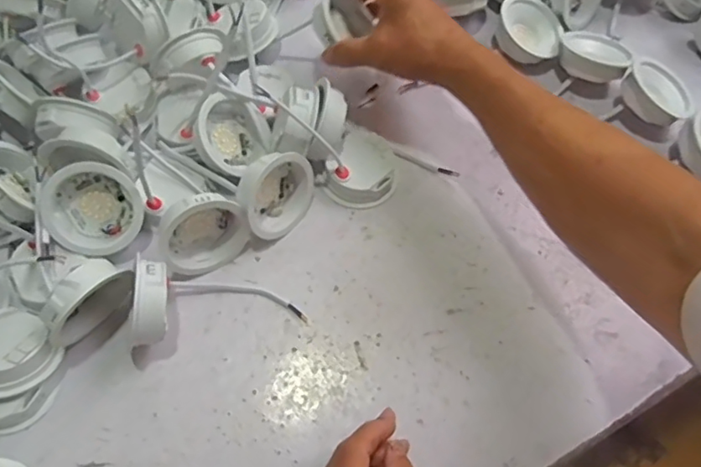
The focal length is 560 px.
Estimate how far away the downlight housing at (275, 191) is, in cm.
46.2
